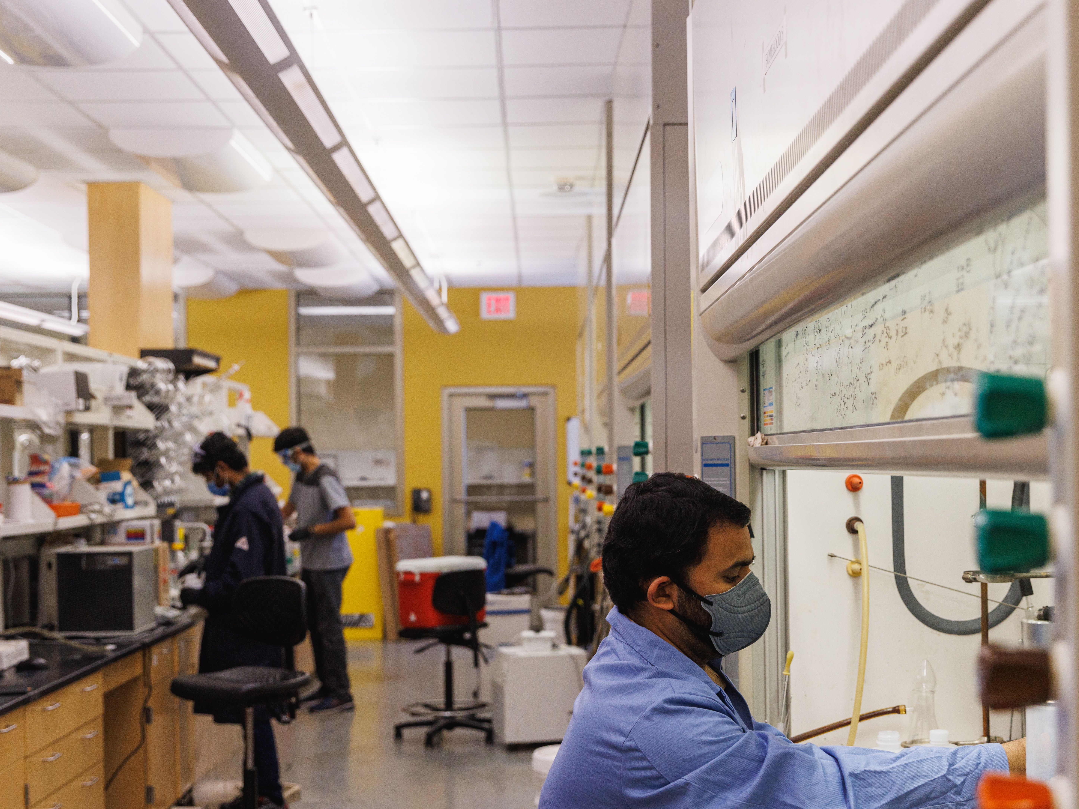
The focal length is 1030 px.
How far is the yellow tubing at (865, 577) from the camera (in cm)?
159.8
